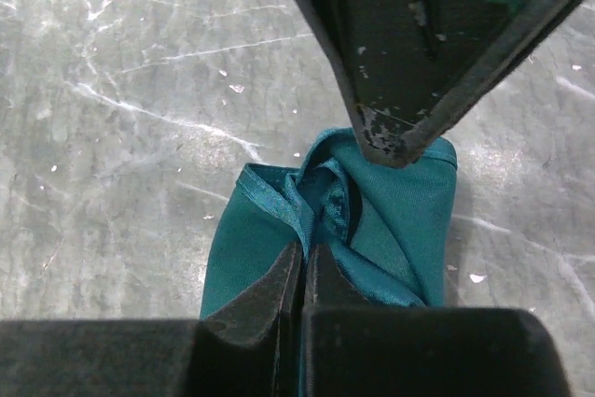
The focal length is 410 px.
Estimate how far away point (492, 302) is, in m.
0.163
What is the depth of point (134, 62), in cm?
21.9
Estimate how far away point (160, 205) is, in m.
0.192
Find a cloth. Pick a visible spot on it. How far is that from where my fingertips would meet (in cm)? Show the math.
Where the fingertips would meet: pixel (309, 252), depth ≈ 14.9 cm
Cloth: pixel (349, 204), depth ≈ 15.2 cm
Ahead = object depth − fingertip depth = 15.2 − 14.9 = 0.3 cm
Right of the fingertips ≈ 1.5 cm
Down from the fingertips ≈ -1.8 cm
Total distance = √(ahead² + right² + down²) = √(0.3² + 1.5² + (-1.8)²) = 2.4 cm
